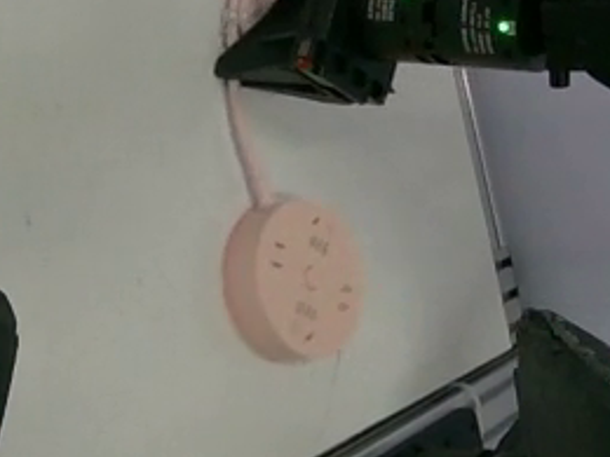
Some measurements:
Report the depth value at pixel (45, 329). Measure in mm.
454 mm.
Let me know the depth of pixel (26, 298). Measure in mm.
448 mm.
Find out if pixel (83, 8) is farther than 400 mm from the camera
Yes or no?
Yes.
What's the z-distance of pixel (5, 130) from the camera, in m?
0.454 m.
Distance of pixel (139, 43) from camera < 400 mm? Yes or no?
No.
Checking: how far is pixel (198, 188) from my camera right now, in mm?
550 mm.
